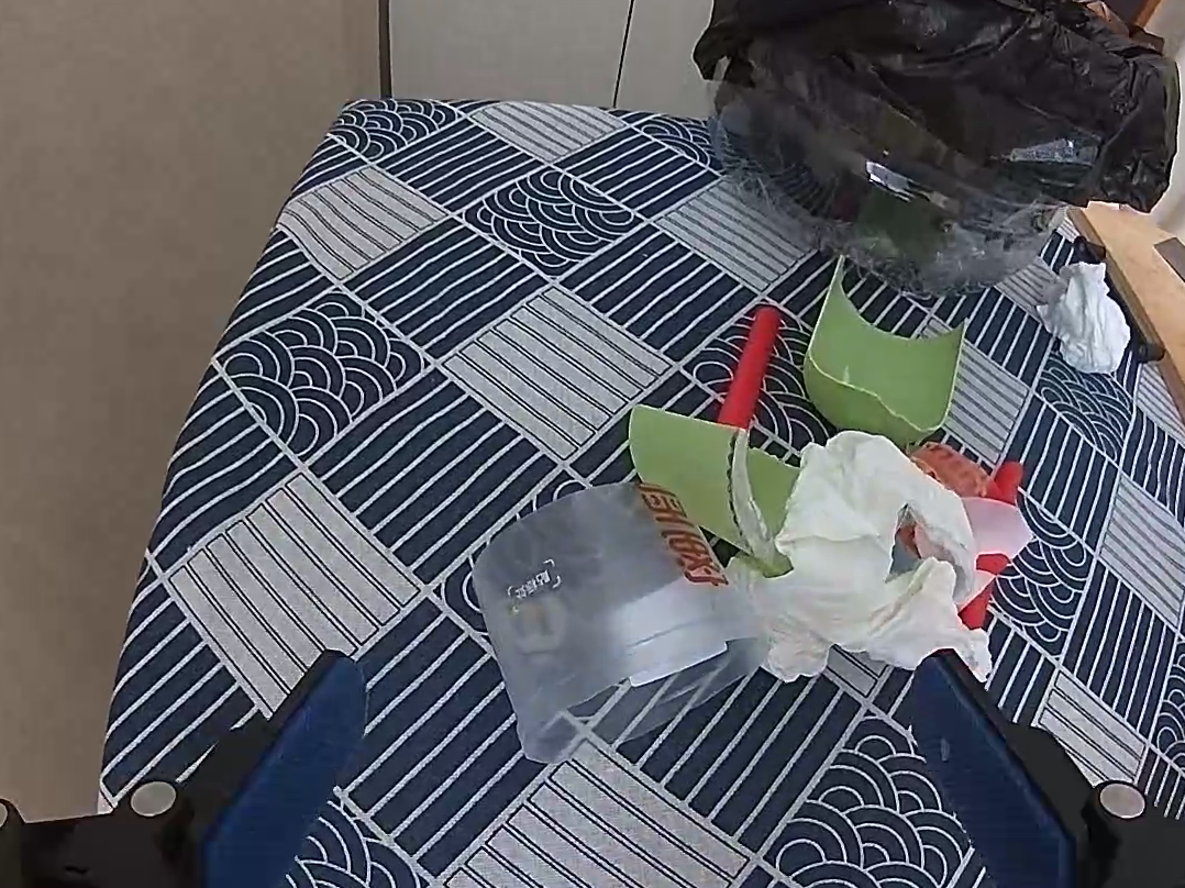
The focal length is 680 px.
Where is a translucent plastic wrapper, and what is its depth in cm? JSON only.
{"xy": [615, 617], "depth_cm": 16.8}
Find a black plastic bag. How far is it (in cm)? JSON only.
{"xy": [920, 46], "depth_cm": 22.2}
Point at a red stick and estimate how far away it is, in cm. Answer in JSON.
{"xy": [761, 339], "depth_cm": 30.4}
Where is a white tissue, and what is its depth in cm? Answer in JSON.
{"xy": [1085, 319], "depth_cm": 33.0}
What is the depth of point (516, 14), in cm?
114.4
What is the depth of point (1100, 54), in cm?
19.8
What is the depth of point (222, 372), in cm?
25.9
